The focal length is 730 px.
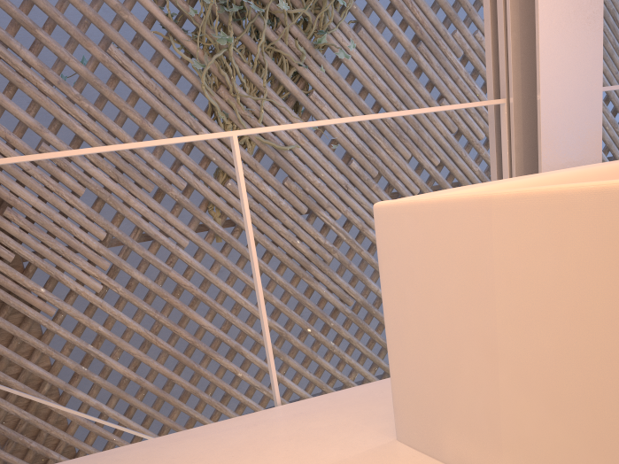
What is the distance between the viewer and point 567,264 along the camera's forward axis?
0.73 m

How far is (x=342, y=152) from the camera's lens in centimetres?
467

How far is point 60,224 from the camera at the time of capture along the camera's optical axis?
2591 millimetres

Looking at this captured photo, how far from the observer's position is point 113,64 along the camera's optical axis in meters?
2.71

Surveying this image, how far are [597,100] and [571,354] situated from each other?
95cm

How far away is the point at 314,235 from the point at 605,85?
1.74m

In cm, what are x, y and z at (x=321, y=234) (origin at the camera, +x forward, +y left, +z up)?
(309, -5, -2)

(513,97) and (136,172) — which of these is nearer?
(513,97)

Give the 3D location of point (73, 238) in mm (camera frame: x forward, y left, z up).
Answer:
(2610, 796, -30)

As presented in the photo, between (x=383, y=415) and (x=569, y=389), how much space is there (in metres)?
0.54

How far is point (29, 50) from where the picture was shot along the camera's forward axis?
264 centimetres

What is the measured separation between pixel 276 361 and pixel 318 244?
1.59 meters

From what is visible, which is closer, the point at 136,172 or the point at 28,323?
the point at 28,323

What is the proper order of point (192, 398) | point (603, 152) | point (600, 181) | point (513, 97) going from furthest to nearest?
1. point (192, 398)
2. point (603, 152)
3. point (513, 97)
4. point (600, 181)

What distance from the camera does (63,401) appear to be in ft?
8.53

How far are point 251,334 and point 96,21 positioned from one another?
3.72 ft

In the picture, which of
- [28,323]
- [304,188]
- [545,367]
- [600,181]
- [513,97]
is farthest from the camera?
[304,188]

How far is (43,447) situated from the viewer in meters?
2.50

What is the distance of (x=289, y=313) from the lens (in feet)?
9.86

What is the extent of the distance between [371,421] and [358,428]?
38mm

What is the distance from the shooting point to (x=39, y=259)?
2.55 meters

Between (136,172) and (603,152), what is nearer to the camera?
(136,172)

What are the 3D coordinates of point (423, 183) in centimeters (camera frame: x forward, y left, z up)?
(334, -49, 18)
